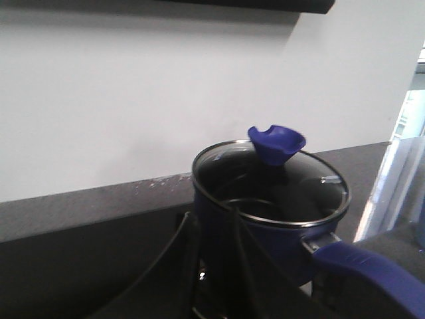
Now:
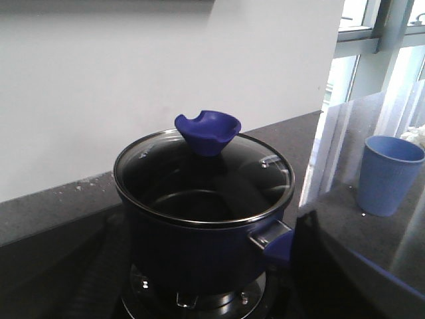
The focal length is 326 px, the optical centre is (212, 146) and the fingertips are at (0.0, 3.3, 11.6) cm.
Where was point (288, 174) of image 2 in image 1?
[346, 194]
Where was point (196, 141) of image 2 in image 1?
[265, 150]
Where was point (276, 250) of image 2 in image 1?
[325, 255]
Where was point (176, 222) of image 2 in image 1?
[240, 216]
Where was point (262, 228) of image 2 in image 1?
[314, 235]
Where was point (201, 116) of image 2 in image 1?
[270, 129]
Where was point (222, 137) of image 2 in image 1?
[288, 150]
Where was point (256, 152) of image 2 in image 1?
[317, 170]
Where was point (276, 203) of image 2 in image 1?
[330, 215]
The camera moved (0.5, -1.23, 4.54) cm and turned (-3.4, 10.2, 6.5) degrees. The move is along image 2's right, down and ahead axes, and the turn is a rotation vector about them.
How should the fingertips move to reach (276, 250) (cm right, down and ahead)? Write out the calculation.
In image 1: (325, 255)
Lens distortion: small
Corrected for the turn = (325, 255) rotated by (3.4, -10.2, -6.5) degrees = (272, 220)
Shift in y = 220 - 250 = -30 px
Pixels from centre = 220 - 146 = 74 px
Depth = (focal length * move down - pixels from centre * move ahead) / shift = (326 * (-1.23) - 74 * 4.54) / (-30) = (-400.98 - 335.96) / (-30) = -736.94 / (-30) = 24.6 cm
Right of the camera = (x - centre x) * depth / focal length = (276 - 212) * 24.6 / 326 = 4.8 cm
Down from the camera = (y - centre y) * depth / focal length = (250 - 146) * 24.6 / 326 = 7.8 cm
From the fingertips = (right, down, depth) - fingertips = (4.8, 7.8, 24.6) - (0.0, 3.3, 11.6) = (4.8, 4.5, 13.0) cm
Between the fingers? no
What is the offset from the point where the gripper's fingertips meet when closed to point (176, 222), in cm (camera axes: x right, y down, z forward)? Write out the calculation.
In image 1: (240, 216)
Lens distortion: small
Corrected for the turn = (240, 216) rotated by (3.4, -10.2, -6.5) degrees = (189, 196)
Shift in y = 196 - 222 = -26 px
Pixels from centre = 196 - 146 = 50 px
Depth = (focal length * move down - pixels from centre * move ahead) / shift = (326 * (-1.23) - 50 * 4.54) / (-26) = (-400.98 - 227) / (-26) = -627.98 / (-26) = 24.2 cm
Right of the camera = (x - centre x) * depth / focal length = (176 - 212) * 24.2 / 326 = -2.7 cm
Down from the camera = (y - centre y) * depth / focal length = (222 - 146) * 24.2 / 326 = 5.6 cm
From the fingertips = (right, down, depth) - fingertips = (-2.7, 5.6, 24.2) - (0.0, 3.3, 11.6) = (-2.7, 2.3, 12.6) cm
Between the fingers? no
